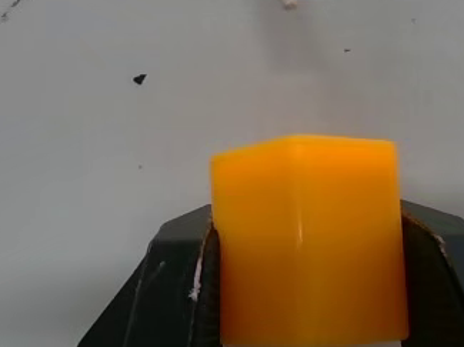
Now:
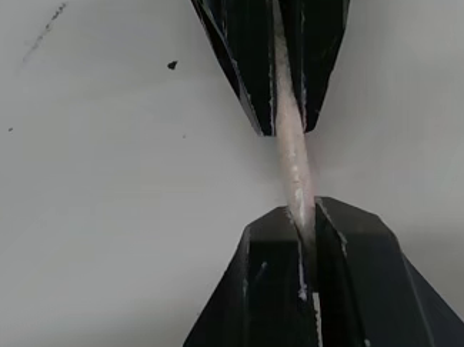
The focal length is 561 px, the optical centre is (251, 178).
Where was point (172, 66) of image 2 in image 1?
[138, 80]
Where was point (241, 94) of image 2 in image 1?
moved
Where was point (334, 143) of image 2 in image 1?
hidden
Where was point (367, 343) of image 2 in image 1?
on the gripper
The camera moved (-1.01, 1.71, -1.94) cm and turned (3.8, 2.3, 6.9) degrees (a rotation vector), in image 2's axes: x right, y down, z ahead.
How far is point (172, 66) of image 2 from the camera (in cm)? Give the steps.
In image 1: (138, 80)
Lens distortion: small
Corrected for the turn = (138, 80) rotated by (-3.8, -2.3, -6.9) degrees = (107, 133)
Shift in y = 133 - 66 = 67 px
Pixels from centre = 133 - 178 = -45 px
Depth = (focal length * move down - pixels from centre * move ahead) / shift = (561 * 1.71 - (-45) * (-1.94)) / 67 = (959.31 - 87.3) / 67 = 872.01 / 67 = 13.0 cm
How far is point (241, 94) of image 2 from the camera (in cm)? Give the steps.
In image 1: it moved, so can't triangulate
Depth by eye: about 9.9 cm
